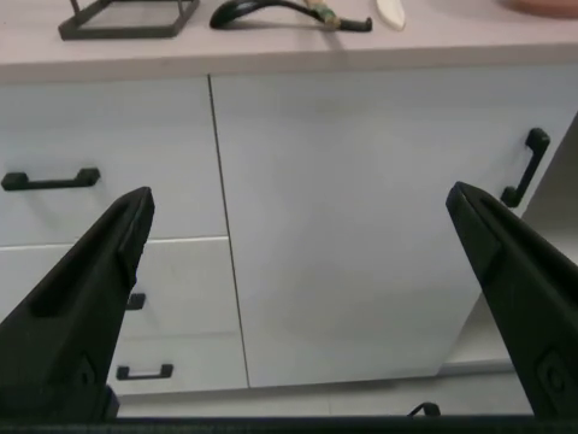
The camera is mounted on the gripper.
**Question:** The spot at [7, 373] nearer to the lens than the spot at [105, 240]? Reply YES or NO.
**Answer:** YES

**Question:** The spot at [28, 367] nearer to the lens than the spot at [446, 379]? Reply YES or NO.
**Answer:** YES

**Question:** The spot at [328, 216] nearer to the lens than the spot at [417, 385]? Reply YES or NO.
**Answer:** YES

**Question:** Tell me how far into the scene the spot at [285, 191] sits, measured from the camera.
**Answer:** 465mm

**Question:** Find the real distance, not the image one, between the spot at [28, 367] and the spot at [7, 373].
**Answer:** 3mm

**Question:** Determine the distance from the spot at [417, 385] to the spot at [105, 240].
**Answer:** 934mm

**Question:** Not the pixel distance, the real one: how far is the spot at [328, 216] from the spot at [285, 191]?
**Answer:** 67mm

